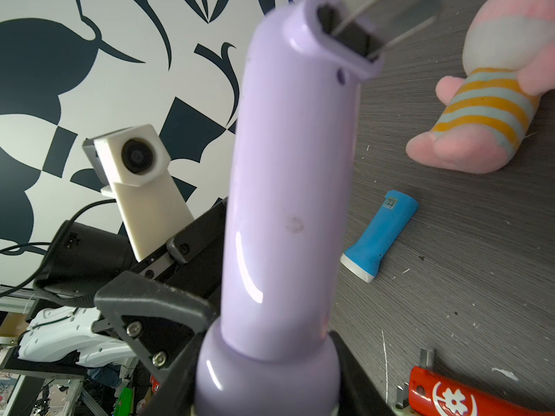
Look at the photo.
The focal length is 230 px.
If you measured from the camera, would the spot at <145, 38> or the spot at <432, 142> be closer?
1. the spot at <145, 38>
2. the spot at <432, 142>

2

From the camera, how far is the spot at <0, 115>?
1. 60.6 cm
2. 41.7 cm
3. 88.1 cm

2

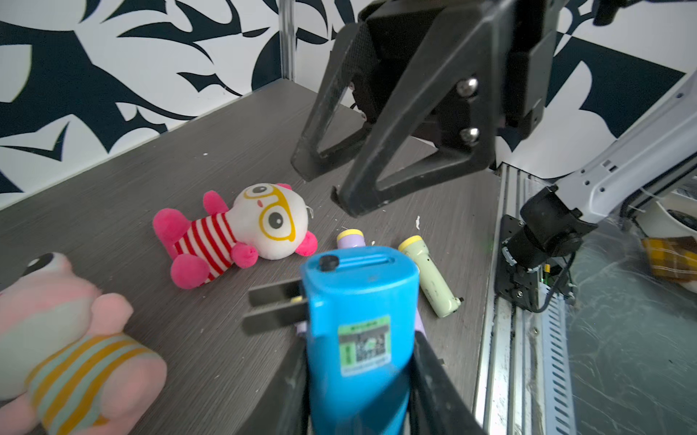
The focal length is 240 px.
If you measured from the camera, would the spot at <146, 131> or the spot at <197, 325> be closer?
1. the spot at <197, 325>
2. the spot at <146, 131>

1

From the camera, how far is the spot at <229, 95>?
1. 132.1 cm
2. 33.3 cm
3. 66.4 cm
4. 16.7 cm

3

